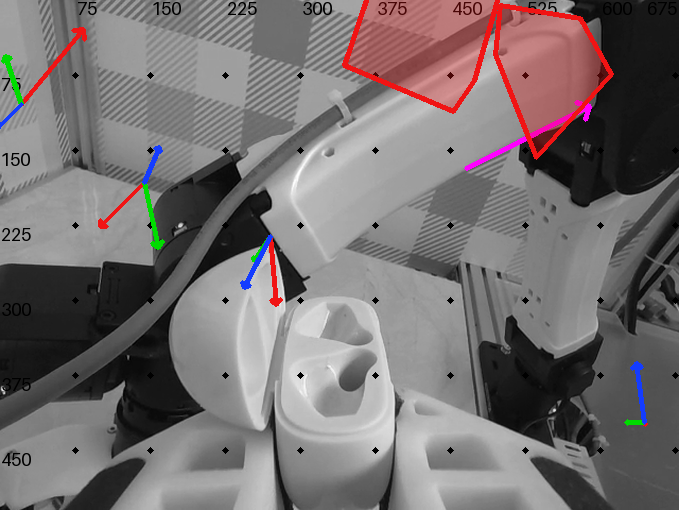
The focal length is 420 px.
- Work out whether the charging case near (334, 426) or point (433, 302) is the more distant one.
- Point (433, 302)
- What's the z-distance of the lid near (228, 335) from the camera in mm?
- 62 mm
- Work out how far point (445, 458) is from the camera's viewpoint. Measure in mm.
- 67 mm
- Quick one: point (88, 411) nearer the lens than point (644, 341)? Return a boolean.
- True
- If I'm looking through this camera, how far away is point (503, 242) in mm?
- 745 mm
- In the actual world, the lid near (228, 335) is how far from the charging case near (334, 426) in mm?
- 21 mm
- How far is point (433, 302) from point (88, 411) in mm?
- 474 mm
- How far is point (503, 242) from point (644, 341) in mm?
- 278 mm
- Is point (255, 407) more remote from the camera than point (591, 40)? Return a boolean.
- False
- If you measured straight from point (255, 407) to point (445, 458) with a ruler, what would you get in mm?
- 32 mm
